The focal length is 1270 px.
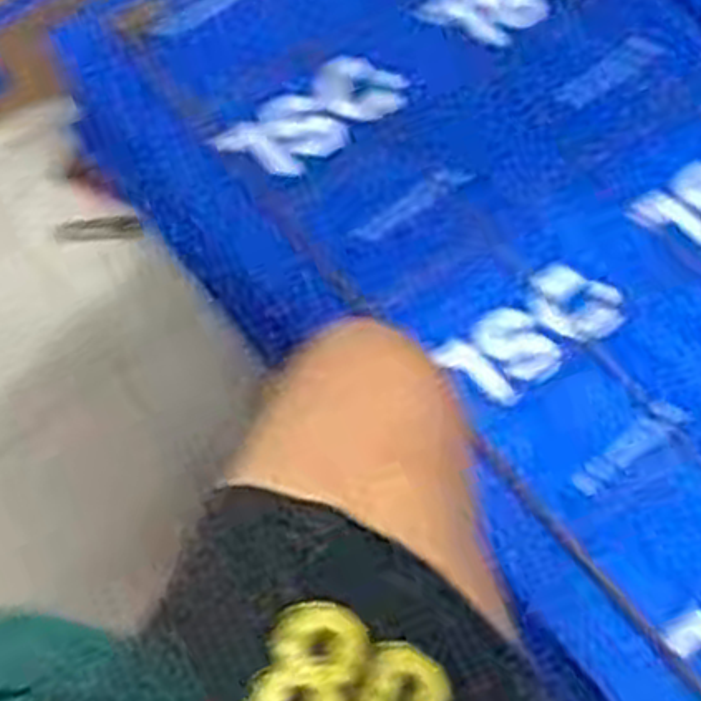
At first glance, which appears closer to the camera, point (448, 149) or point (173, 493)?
point (448, 149)

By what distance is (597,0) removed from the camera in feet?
3.448

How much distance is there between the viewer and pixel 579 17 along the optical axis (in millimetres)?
1045

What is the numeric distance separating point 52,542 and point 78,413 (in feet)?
0.395

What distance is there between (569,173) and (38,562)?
0.556m

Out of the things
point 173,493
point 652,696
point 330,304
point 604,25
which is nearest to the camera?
point 652,696

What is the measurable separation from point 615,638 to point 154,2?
1.915 ft

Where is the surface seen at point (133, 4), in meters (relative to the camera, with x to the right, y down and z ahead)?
(-0.174, -0.277, 0.991)

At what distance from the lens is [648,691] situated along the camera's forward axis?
2.780 feet

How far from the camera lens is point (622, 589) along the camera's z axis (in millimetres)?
857

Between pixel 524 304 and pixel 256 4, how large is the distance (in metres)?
0.326

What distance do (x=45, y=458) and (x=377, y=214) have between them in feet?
1.318

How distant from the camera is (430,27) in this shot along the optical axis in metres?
1.028

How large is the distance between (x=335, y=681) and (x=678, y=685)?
0.363 m

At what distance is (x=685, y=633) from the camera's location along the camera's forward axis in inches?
33.61

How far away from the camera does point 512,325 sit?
3.028ft

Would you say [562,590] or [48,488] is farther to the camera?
[48,488]

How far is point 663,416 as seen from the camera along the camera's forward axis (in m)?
0.909

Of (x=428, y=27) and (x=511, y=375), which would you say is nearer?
(x=511, y=375)

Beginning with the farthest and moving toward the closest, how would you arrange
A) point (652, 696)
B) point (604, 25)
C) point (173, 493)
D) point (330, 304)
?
point (173, 493)
point (604, 25)
point (330, 304)
point (652, 696)

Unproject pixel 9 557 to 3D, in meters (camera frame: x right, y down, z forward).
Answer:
(-0.293, 0.177, 1.096)

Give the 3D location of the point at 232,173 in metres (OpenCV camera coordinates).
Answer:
(-0.091, -0.137, 0.966)

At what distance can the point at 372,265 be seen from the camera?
0.935m
